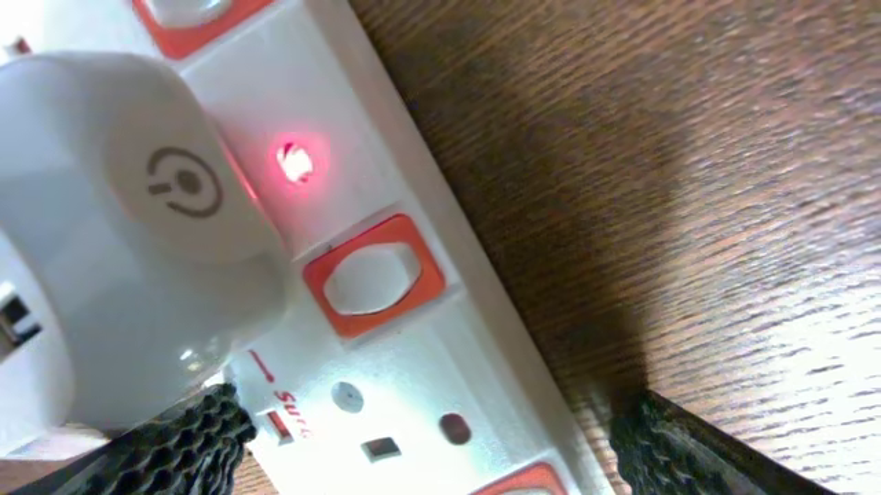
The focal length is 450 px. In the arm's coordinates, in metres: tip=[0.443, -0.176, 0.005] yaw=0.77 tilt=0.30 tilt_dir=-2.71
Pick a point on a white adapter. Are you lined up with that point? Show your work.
White adapter: at (125, 206)
Going straight down, the gripper lands at: (435, 410)
Error right in the image ≈ -0.021 m
Error up in the image ≈ 0.053 m
Image right, in the arm's axes = (cos(yaw), sin(yaw)) = (cos(0.77), sin(0.77)) = (0.718, 0.696)
Image up, in the arm's axes = (-sin(yaw), cos(yaw)) = (-0.696, 0.718)
Move = error right × image right + error up × image up = -0.021 × (0.718, 0.696) + 0.053 × (-0.696, 0.718) = (-0.052, 0.023) m
Target = tip + move = (0.443, -0.176) + (-0.052, 0.023) = (0.391, -0.153) m
Length of the move = √((-0.052)² + 0.023²) = 0.057 m
Lined up (within 0.02 m)? 0.057 ≥ 0.02, so no
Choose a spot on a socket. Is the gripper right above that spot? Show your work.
Socket: at (415, 359)
Going straight down, the gripper lands at: (435, 410)
Error right in the image ≈ 0.000 m
Error up in the image ≈ 0.019 m
Image right, in the arm's axes = (cos(yaw), sin(yaw)) = (cos(0.77), sin(0.77)) = (0.718, 0.696)
Image up, in the arm's axes = (-sin(yaw), cos(yaw)) = (-0.696, 0.718)
Move = error right × image right + error up × image up = 0.000 × (0.718, 0.696) + 0.019 × (-0.696, 0.718) = (-0.013, 0.014) m
Target = tip + move = (0.443, -0.176) + (-0.013, 0.014) = (0.430, -0.162) m
Length of the move = √((-0.013)² + 0.014²) = 0.019 m
Lined up (within 0.02 m)? 0.019 < 0.02, so yes
